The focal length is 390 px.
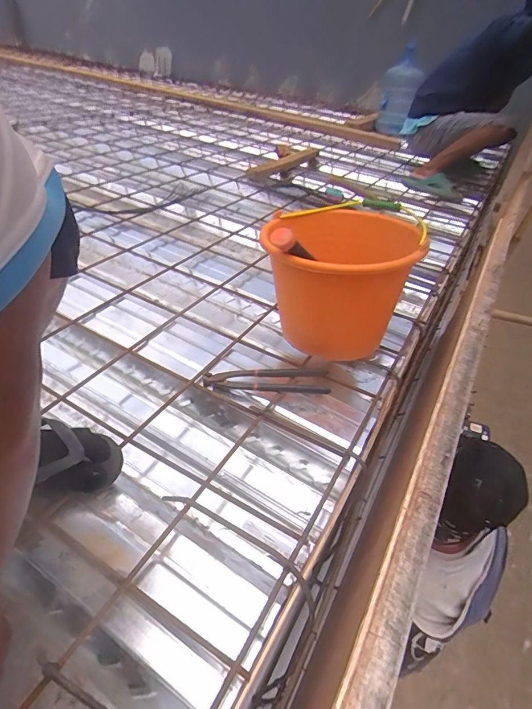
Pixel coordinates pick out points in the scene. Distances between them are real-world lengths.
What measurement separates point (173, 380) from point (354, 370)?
1.298 feet

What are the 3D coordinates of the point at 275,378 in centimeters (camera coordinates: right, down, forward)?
(1.7, 4.3, 72.2)

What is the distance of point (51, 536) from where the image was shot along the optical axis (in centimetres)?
50.3

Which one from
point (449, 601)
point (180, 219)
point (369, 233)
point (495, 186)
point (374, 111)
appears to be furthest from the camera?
point (374, 111)

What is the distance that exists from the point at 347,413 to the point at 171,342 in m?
0.370

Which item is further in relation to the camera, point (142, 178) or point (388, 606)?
point (142, 178)

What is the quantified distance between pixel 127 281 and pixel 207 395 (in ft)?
1.792

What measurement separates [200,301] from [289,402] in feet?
1.471

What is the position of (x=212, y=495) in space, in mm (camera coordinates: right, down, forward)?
(-84, 222, 615)

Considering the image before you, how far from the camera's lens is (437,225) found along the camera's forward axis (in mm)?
1432

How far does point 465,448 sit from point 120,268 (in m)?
1.019

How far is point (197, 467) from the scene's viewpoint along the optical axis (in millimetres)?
635

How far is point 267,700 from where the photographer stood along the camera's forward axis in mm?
673

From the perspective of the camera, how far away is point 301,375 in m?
0.734

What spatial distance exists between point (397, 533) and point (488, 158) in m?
2.162

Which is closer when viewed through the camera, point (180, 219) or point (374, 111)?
point (180, 219)

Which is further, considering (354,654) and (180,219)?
(180,219)

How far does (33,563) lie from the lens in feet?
1.556

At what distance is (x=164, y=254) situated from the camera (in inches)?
42.39

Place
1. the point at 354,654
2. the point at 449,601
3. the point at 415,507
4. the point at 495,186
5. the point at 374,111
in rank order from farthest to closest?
the point at 374,111 → the point at 495,186 → the point at 449,601 → the point at 415,507 → the point at 354,654

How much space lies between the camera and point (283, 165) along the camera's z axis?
1.731 meters

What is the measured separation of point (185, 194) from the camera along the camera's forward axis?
4.565ft

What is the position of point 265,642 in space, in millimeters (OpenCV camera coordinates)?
(-1, 320, 435)
